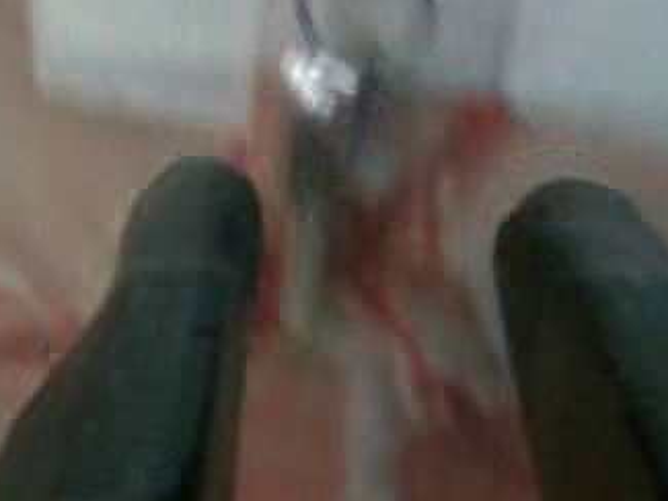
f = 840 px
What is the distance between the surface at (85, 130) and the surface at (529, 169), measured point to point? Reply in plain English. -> They're about 6.0 centimeters apart.
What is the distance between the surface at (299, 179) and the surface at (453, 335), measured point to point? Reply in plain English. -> They're about 3.3 centimeters apart.
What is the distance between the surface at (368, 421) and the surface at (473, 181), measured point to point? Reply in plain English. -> They're about 4.6 centimeters apart.
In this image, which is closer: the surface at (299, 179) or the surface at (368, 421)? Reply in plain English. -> The surface at (299, 179), it seems.
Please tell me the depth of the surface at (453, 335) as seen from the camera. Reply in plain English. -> I'd estimate 12.1 centimeters.
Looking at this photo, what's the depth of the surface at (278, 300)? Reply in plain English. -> It's 12.3 centimeters away.
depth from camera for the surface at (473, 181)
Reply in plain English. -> I'd estimate 10.6 centimeters.
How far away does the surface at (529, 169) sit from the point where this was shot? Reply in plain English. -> 10.4 centimeters from the camera.
